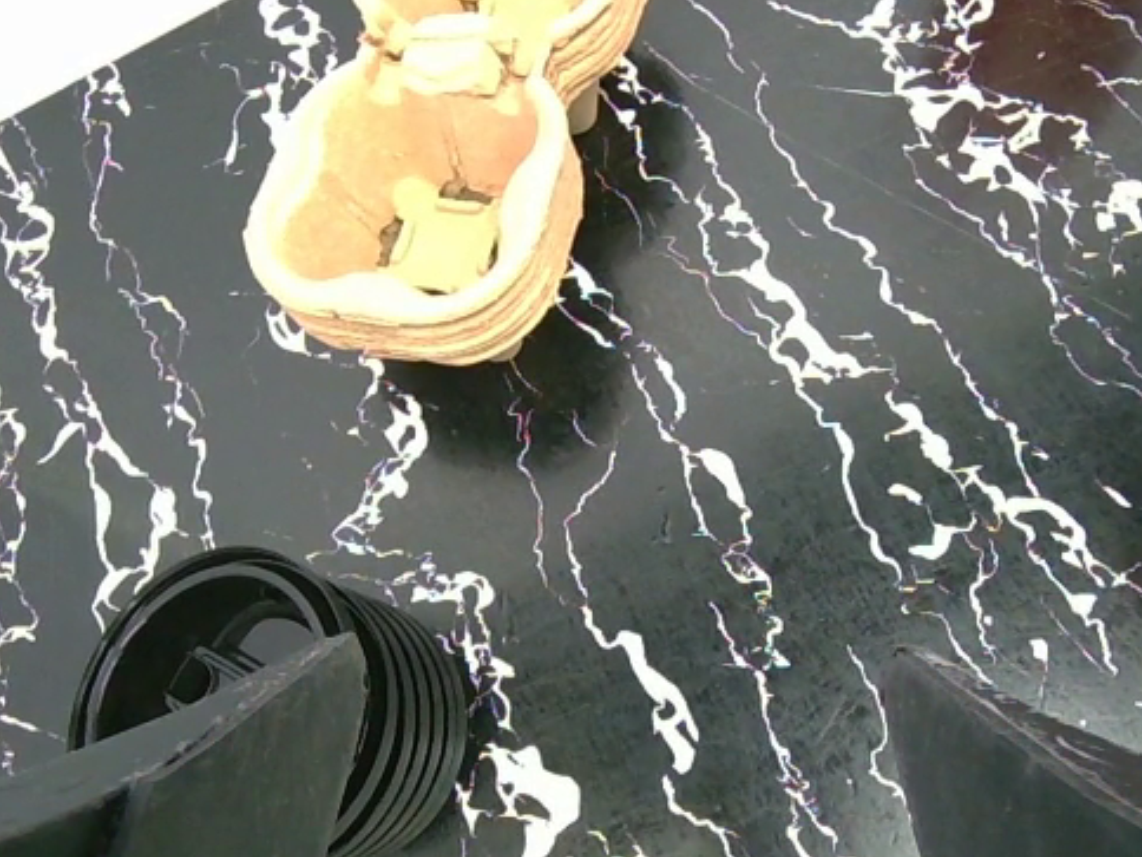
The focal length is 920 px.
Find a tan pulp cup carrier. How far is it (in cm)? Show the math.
Pixel: (418, 206)
Edges: (299, 103), (582, 188)
Span in the image = √((582 - 299)² + (188 - 103)²) = 295 px
Physical span ≈ 10.6 cm
Distance from the camera = focal length × physical span / span in the image = 920 × 10.6 / 295 = 33.1 cm
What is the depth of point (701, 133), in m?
0.378
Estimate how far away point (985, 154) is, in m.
0.354
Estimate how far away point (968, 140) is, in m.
0.356
